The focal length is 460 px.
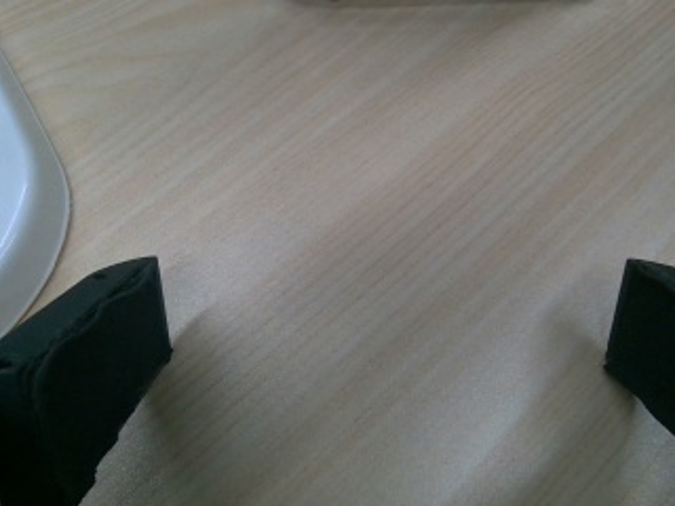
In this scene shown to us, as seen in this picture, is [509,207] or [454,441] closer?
[454,441]

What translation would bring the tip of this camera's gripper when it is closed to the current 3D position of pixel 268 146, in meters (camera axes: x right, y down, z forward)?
(-0.030, -0.036, 0.010)

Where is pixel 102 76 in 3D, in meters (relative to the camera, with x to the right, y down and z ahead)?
(-0.069, -0.052, 0.135)

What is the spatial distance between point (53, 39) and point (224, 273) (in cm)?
10.0

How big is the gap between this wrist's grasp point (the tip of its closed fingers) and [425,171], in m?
0.031

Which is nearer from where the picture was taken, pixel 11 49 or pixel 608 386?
pixel 608 386

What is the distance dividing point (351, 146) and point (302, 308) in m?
0.047

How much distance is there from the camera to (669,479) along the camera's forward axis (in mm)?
86

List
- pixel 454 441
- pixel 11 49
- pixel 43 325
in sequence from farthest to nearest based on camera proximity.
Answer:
1. pixel 11 49
2. pixel 454 441
3. pixel 43 325

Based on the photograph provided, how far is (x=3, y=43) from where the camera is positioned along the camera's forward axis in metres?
0.142

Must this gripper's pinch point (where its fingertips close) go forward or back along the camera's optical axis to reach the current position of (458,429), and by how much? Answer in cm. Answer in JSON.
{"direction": "back", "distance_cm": 2.2}

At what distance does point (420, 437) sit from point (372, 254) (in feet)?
0.136

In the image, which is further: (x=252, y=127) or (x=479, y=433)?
(x=252, y=127)

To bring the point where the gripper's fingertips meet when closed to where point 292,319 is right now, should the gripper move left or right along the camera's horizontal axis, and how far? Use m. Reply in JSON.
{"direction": "left", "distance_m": 0.022}

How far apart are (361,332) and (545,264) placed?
0.046 m

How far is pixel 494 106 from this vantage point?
12.7 centimetres

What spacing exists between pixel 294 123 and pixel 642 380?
9.9 cm

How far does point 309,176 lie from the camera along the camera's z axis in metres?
0.119

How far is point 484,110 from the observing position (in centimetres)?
12.7

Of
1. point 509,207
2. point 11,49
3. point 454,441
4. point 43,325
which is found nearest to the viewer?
point 43,325

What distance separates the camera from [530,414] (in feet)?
0.302

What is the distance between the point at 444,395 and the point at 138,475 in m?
0.063

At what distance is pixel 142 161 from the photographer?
0.122 metres

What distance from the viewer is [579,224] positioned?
111 millimetres

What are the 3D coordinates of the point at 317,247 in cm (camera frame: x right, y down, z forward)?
(-0.5, -0.1, 11.0)

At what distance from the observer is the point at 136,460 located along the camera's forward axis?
0.297 feet

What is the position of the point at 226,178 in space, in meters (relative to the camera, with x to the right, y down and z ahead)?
(-0.029, -0.019, 0.119)
